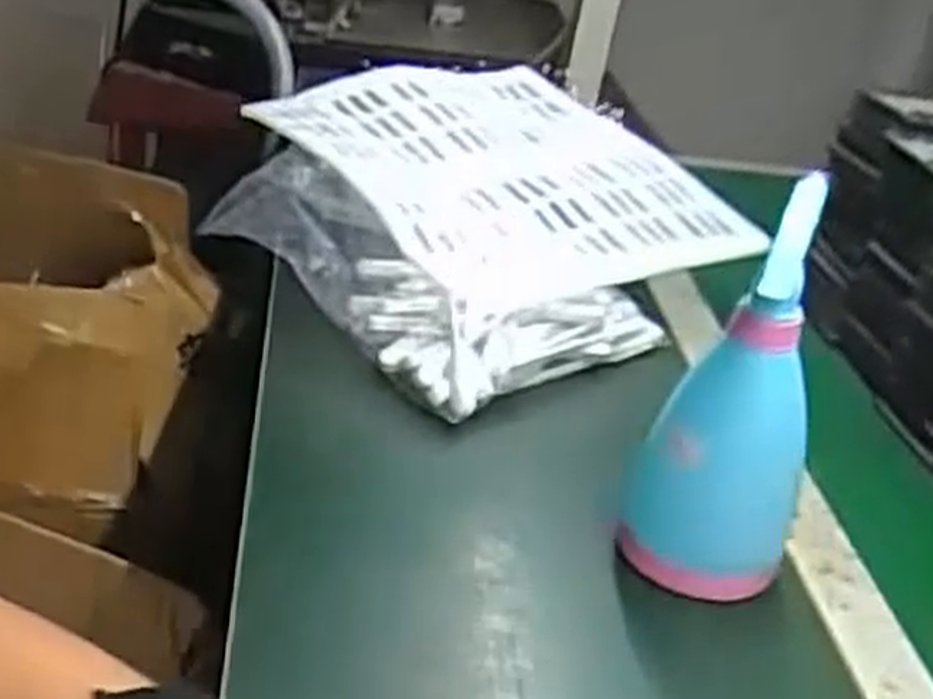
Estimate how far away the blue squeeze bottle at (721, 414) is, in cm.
56.8
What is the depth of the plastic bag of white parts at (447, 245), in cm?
85.6
